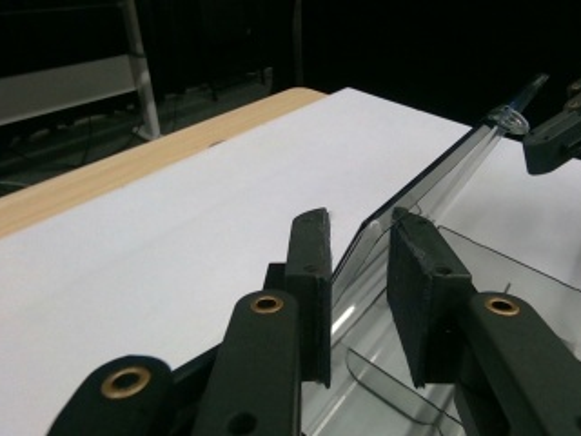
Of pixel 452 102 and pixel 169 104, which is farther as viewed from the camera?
pixel 169 104

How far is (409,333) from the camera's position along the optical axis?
0.268ft

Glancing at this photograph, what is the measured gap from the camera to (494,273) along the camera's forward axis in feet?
0.876

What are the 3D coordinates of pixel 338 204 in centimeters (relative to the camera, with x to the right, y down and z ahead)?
(4.8, -1.3, 38.5)

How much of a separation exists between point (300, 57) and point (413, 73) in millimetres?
505

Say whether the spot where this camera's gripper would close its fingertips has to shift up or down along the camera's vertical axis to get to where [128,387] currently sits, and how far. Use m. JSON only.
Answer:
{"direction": "down", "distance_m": 0.017}

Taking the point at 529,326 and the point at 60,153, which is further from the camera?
the point at 60,153

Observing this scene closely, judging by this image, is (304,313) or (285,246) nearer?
(304,313)

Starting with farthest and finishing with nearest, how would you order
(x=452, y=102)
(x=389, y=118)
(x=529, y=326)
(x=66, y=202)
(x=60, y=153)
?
(x=60, y=153)
(x=452, y=102)
(x=389, y=118)
(x=66, y=202)
(x=529, y=326)

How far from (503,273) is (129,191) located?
338 mm

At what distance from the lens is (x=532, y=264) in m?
0.319

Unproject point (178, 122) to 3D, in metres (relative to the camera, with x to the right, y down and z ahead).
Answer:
(-0.552, -0.477, 2.026)

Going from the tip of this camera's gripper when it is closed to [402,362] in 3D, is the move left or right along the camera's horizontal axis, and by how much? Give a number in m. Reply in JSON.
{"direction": "right", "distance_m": 0.052}

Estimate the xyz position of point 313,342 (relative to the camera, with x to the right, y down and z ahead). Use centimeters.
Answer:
(0.5, 2.5, 7.8)

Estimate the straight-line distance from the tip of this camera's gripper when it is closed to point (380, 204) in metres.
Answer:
0.285

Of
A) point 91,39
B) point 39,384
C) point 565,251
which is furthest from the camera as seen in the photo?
point 91,39

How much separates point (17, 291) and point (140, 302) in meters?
0.088

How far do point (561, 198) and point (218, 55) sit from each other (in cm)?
209.2

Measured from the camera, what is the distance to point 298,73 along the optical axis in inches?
56.39

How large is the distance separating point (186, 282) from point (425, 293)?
0.829 ft

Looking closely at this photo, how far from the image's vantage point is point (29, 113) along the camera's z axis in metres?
1.551

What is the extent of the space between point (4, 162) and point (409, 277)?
2.037 metres

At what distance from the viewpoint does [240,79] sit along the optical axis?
2.380 meters

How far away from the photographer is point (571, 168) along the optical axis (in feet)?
1.475

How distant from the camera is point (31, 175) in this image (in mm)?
1655

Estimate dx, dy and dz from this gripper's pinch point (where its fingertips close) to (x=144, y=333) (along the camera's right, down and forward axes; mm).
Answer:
(-114, 68, 154)

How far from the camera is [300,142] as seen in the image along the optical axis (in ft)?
1.583
